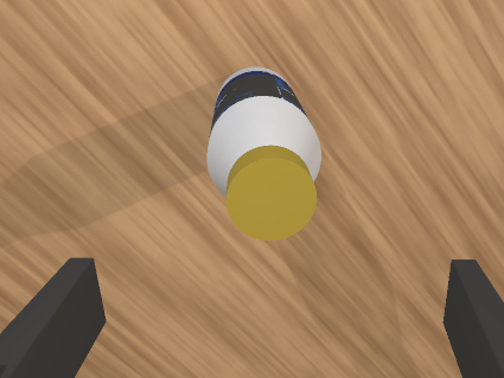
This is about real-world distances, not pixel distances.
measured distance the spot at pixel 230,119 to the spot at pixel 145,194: 5 inches
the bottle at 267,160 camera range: 6 inches
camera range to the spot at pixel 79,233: 12 inches
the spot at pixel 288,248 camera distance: 13 inches
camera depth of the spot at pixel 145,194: 12 inches
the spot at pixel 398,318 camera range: 14 inches
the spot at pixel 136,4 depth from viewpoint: 10 inches
